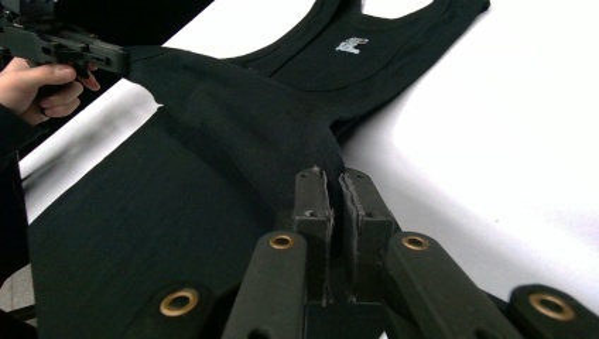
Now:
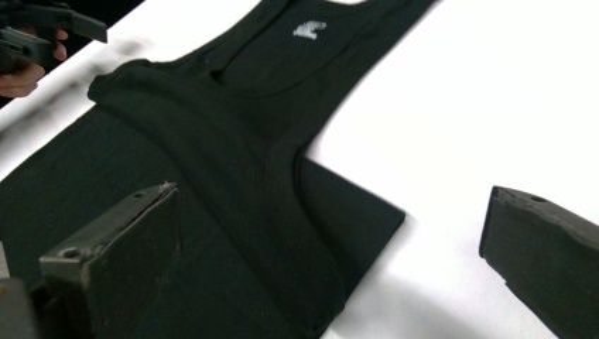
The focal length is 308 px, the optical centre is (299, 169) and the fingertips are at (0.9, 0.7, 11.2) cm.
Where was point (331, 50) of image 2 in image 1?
[374, 64]
